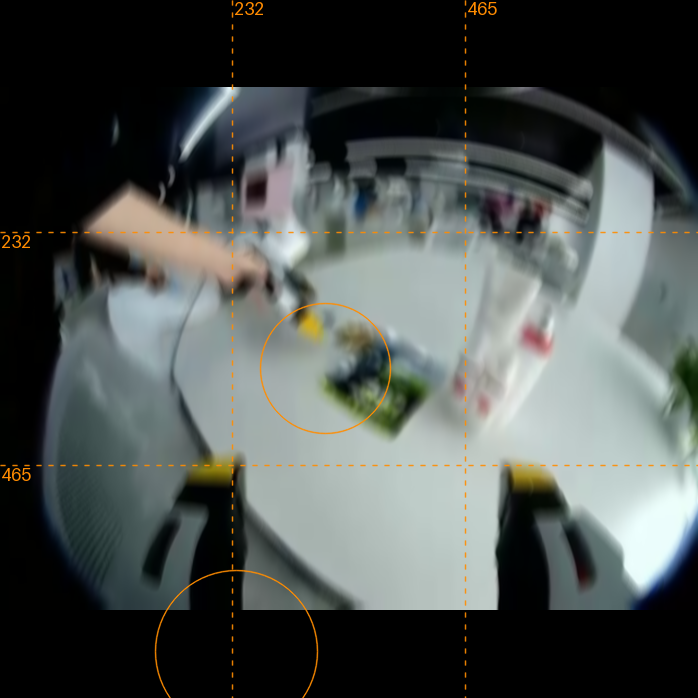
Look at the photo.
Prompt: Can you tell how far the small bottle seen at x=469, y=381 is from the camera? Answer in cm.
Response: 22.1 cm

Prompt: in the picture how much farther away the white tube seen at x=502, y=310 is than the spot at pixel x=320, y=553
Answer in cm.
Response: 5.7 cm

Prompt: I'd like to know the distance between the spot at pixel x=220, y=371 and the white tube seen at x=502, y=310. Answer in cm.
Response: 38.0 cm

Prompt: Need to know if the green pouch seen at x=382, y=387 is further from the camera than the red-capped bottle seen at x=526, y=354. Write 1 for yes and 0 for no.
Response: 1

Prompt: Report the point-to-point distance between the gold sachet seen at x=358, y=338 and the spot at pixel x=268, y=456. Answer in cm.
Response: 23.7 cm

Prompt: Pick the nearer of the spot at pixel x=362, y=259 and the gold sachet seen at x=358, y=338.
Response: the gold sachet seen at x=358, y=338

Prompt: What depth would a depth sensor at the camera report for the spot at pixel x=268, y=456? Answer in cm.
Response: 21.4 cm

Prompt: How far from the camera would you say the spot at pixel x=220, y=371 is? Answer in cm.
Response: 30.7 cm

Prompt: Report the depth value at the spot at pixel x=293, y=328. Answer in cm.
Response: 40.3 cm

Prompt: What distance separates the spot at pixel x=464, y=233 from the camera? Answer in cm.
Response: 154.9 cm

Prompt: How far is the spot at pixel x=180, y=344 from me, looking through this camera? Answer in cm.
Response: 35.8 cm

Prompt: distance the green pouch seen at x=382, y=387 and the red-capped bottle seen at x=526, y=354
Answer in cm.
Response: 17.9 cm

